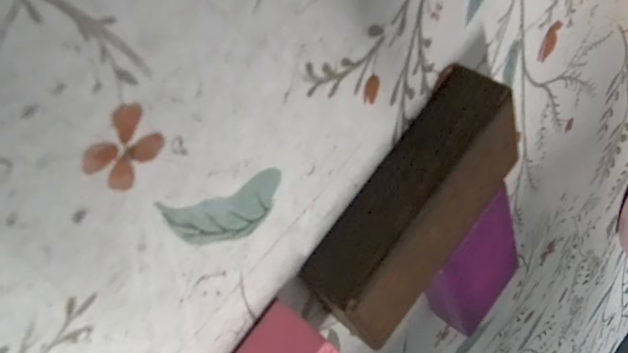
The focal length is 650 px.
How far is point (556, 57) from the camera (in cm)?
19.5
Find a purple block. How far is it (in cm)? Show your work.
Position in the image: (483, 262)
Edge pixels: (443, 320), (512, 223)
Span in the image = sqrt((512 - 443)**2 + (320 - 223)**2) = 119 px
Physical span ~ 3.3 cm
Distance from the camera = focal length * physical span / span in the image = 650 * 3.3 / 119 = 18.0 cm
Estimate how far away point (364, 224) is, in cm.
14.1
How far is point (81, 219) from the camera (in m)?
0.093
